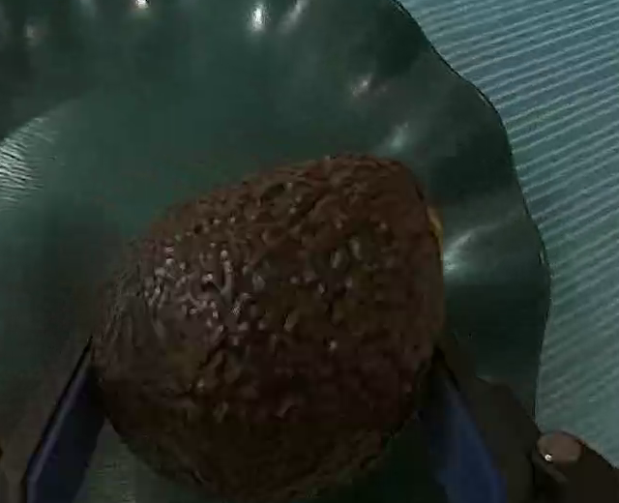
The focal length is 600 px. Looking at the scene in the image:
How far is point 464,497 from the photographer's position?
0.084 m

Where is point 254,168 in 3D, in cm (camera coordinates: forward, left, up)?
(17.6, 1.6, 2.5)

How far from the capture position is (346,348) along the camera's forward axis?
0.293 feet

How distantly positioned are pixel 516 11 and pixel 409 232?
0.148 meters

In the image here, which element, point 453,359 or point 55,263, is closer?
point 453,359

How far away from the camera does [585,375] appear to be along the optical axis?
16.8 cm

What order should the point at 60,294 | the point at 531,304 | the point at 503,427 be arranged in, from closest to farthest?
the point at 503,427 → the point at 531,304 → the point at 60,294

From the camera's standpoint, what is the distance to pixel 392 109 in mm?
169

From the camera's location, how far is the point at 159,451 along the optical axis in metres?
0.095

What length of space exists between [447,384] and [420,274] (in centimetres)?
2.0

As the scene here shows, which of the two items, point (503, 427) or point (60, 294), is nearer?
point (503, 427)

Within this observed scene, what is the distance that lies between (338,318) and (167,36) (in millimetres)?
136

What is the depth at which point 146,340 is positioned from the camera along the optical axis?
9.2cm

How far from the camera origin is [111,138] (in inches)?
7.09

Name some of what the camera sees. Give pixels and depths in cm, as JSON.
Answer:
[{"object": "bowl", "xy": [67, 149], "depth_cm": 18.0}, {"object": "dark bumpy avocado", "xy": [280, 323], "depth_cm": 8.7}]

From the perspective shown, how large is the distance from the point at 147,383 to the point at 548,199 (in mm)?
144

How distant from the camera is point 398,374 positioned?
0.095 metres

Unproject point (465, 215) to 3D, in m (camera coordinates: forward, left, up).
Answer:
(0.158, -0.043, 0.009)
